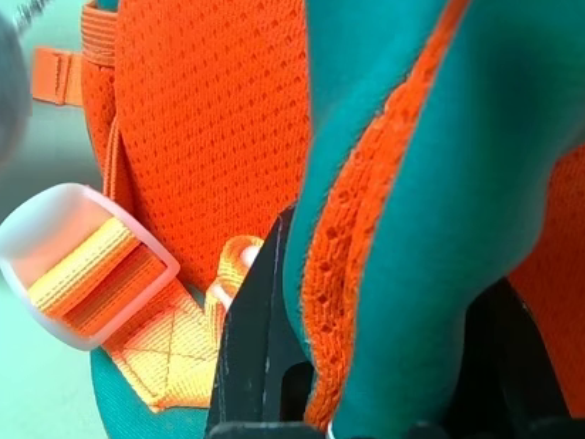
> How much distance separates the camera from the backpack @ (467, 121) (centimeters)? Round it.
6
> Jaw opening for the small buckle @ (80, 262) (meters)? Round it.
0.04
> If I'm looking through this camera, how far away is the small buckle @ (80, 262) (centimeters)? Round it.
13
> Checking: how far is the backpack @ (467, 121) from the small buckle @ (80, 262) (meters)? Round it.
0.10
